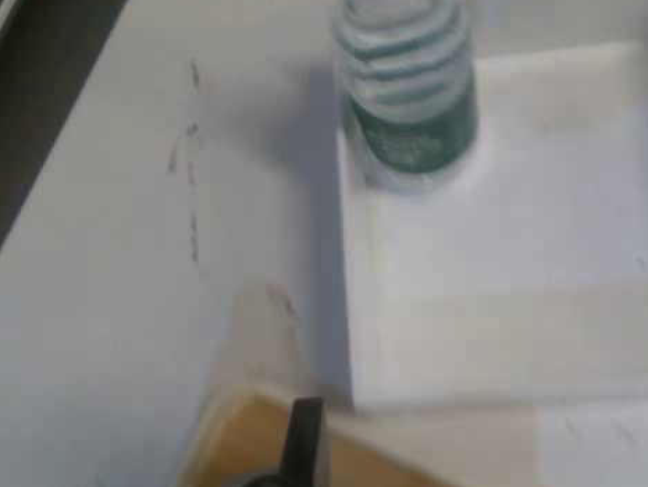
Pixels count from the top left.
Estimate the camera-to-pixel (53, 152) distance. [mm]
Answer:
about 517 mm
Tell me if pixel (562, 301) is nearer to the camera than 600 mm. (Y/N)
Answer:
Y
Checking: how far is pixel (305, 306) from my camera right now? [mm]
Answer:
about 465 mm
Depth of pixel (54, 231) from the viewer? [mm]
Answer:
about 502 mm
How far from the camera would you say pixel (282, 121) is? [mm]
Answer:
about 495 mm
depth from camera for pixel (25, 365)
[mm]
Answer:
about 483 mm
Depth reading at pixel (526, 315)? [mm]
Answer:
about 440 mm
